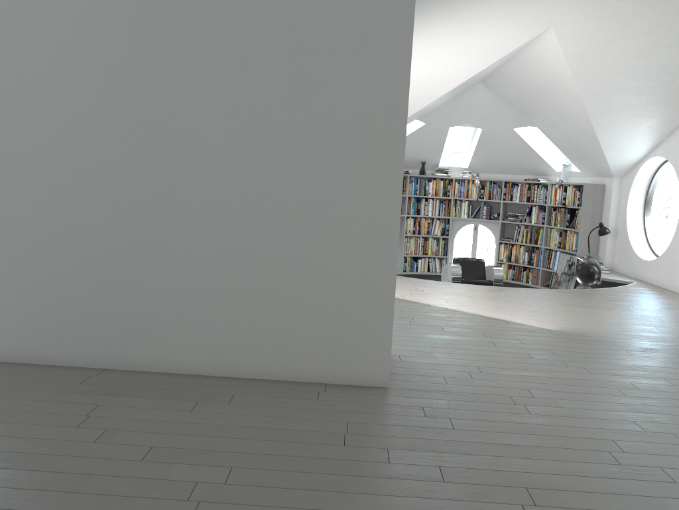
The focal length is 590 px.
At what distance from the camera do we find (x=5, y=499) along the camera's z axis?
2.06 metres

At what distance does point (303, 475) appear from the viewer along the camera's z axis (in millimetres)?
2347

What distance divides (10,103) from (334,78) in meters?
1.83

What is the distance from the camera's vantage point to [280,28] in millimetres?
3230

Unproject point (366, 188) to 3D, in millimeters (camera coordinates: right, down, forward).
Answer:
(151, -272, 3301)

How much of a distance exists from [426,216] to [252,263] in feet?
27.3

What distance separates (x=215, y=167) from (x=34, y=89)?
1.10m

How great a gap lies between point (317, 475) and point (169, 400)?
3.42 ft

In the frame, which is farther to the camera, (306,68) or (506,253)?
(506,253)

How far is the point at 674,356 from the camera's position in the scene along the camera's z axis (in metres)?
4.46

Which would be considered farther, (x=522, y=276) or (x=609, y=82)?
(x=522, y=276)

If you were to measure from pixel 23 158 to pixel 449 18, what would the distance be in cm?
434

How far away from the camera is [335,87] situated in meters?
3.25

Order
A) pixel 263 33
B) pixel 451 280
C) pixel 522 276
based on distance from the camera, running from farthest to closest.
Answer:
pixel 522 276 > pixel 451 280 > pixel 263 33

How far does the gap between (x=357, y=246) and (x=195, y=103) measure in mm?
1204

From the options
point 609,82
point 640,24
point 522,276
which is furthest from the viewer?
point 522,276

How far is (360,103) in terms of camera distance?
10.7ft

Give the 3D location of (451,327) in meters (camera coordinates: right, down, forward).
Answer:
(0.94, 0.76, 4.94)

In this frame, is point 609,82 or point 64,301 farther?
point 609,82

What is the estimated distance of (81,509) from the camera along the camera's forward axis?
2026 millimetres

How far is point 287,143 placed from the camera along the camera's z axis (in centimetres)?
329

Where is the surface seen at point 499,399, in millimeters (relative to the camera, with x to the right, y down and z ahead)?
(905, 915, 3323)

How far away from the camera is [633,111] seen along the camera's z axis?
7.42 meters
